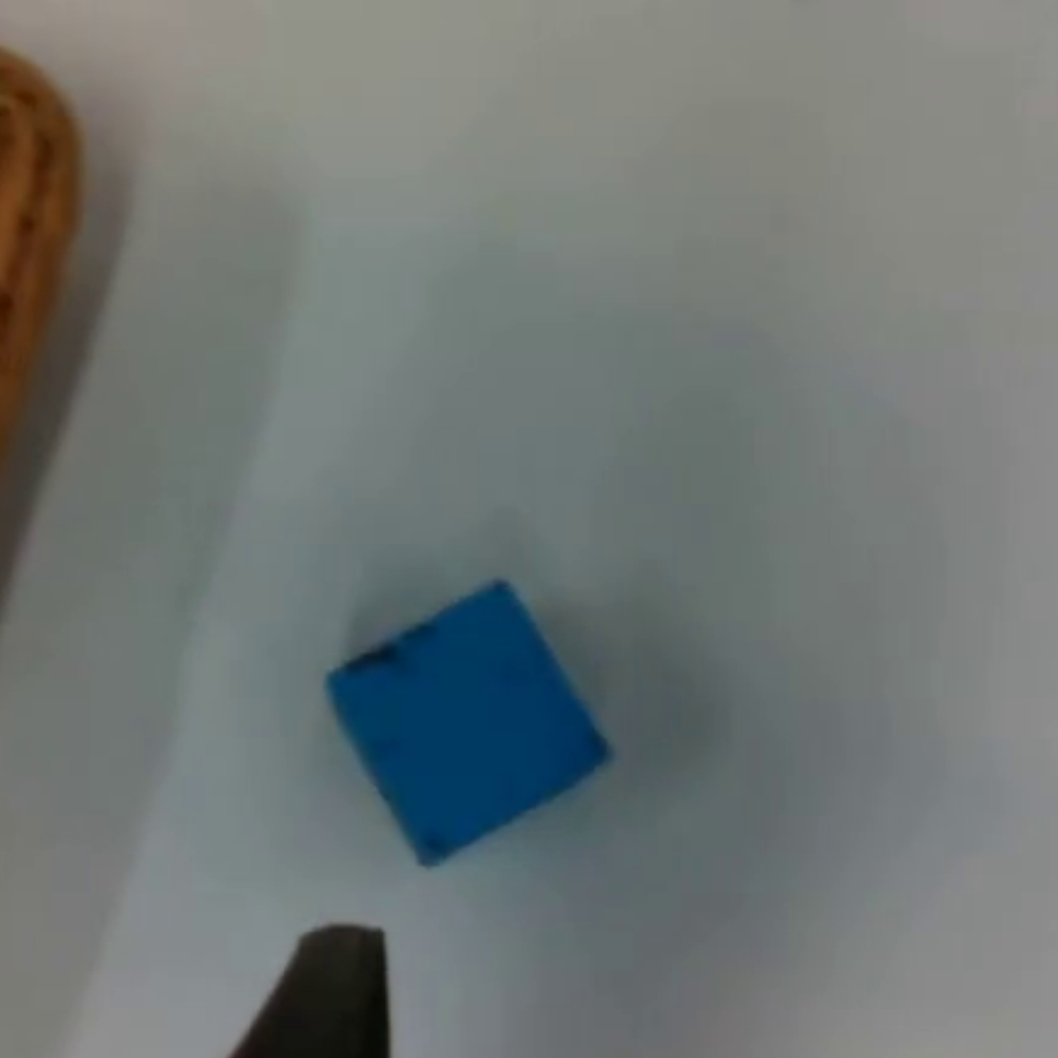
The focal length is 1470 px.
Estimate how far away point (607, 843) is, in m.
0.385
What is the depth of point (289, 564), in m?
0.399
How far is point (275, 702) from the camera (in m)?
0.391
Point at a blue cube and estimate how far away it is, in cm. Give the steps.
Pixel: (467, 719)
Edges: (411, 627), (520, 814)
Span in pixels = sqrt((520 - 411)^2 + (814 - 627)^2) = 216 px
Actual span: about 5.0 cm
Distance from the camera = focal length * actual span / span in pixels = 1470 * 5.0 / 216 = 34.0 cm
